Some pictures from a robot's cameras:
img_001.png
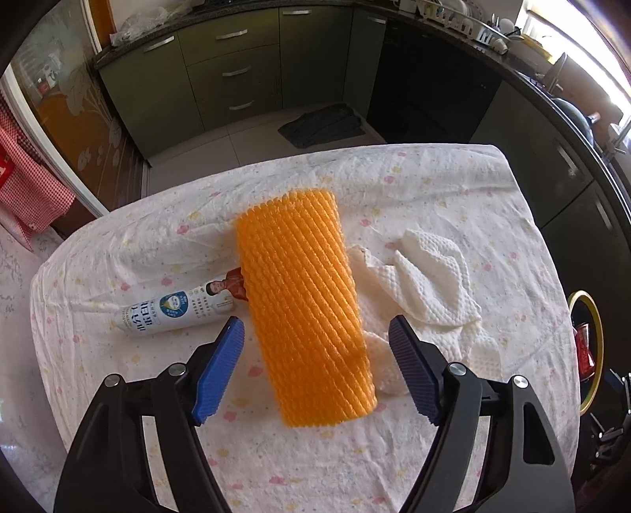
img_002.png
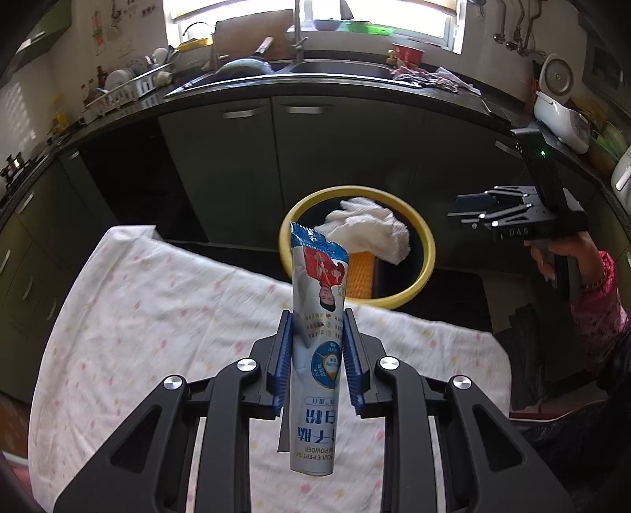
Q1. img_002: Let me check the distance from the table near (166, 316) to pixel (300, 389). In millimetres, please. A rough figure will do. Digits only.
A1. 202

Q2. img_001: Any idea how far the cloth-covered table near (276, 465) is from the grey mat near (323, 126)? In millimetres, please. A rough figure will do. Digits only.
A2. 1479

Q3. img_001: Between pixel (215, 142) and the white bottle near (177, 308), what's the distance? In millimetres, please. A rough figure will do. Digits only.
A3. 1377

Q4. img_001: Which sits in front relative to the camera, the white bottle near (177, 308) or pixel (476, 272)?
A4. white bottle near (177, 308)

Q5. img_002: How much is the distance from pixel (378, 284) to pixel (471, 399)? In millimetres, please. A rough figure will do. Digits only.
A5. 305

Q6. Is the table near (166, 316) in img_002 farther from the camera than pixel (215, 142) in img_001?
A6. no

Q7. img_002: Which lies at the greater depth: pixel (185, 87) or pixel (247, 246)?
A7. pixel (247, 246)

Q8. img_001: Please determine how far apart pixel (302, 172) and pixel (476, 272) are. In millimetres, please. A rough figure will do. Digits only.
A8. 171

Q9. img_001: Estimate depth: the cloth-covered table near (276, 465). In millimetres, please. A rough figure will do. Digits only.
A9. 119

